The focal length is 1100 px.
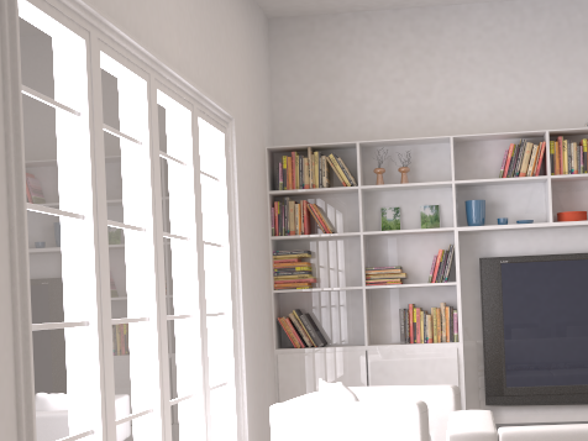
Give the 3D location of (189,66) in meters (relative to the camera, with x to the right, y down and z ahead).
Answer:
(-0.54, -0.81, 5.85)

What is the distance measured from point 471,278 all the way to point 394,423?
2902mm

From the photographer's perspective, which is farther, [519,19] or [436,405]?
[519,19]

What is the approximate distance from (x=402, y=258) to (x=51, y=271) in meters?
4.48

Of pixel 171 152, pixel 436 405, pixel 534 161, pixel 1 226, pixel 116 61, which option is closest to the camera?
pixel 1 226

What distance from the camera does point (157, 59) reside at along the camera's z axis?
5.11 meters

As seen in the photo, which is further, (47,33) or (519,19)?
(519,19)

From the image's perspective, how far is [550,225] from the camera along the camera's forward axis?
25.0ft

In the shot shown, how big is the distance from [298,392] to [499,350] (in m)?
1.48

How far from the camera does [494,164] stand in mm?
7982

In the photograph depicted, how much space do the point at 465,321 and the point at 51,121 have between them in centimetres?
462

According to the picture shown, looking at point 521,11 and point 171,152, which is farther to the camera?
point 521,11

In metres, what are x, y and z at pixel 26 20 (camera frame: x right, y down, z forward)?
(-0.90, -0.67, 3.81)

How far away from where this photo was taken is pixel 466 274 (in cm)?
796

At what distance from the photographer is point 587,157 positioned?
766cm

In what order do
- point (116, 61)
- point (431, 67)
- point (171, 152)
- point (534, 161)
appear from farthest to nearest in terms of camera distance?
point (431, 67) → point (534, 161) → point (171, 152) → point (116, 61)

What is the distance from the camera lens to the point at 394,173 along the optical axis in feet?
26.5

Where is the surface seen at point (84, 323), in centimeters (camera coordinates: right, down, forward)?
(-79, 39, 415)

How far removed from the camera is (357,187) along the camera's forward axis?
785cm

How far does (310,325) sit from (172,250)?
2579 millimetres

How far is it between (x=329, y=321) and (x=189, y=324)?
252cm

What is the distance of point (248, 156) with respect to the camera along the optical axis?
733 centimetres

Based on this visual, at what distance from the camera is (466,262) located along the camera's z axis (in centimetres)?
796
